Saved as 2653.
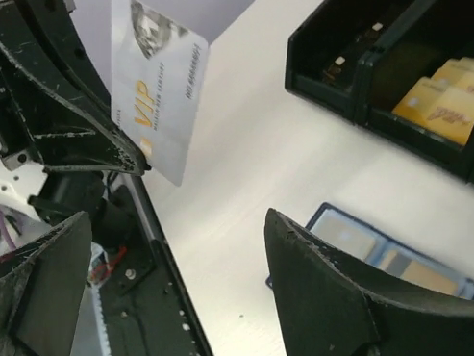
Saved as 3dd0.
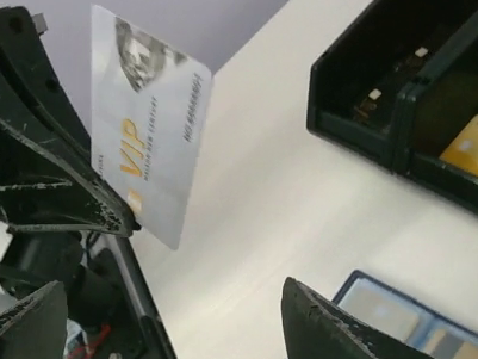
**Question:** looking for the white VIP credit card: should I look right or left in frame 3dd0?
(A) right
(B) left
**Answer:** (B) left

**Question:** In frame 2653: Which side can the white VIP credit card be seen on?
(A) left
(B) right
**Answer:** (A) left

